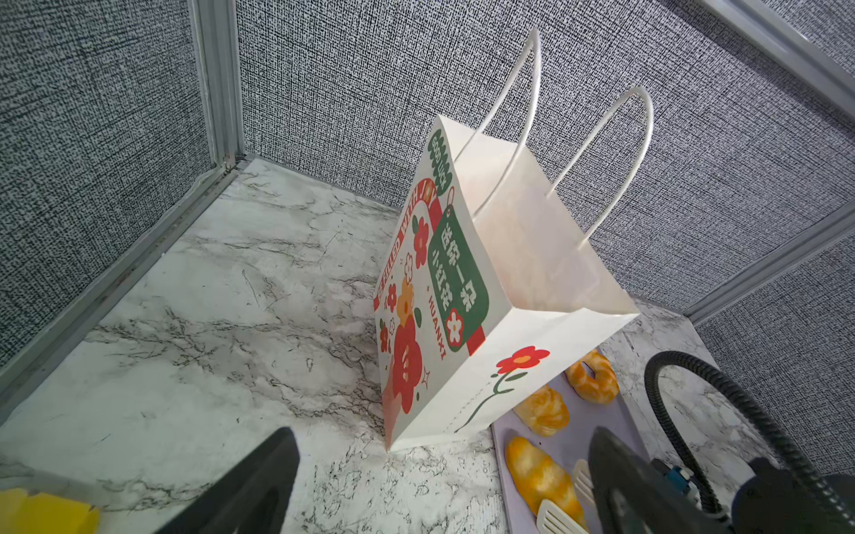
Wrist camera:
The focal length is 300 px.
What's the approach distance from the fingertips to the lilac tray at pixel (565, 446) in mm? 208
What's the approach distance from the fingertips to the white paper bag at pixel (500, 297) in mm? 83
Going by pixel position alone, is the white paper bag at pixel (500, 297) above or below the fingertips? Above
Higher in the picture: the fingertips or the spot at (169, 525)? The fingertips
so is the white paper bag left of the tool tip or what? No
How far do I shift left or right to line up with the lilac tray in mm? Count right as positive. 180
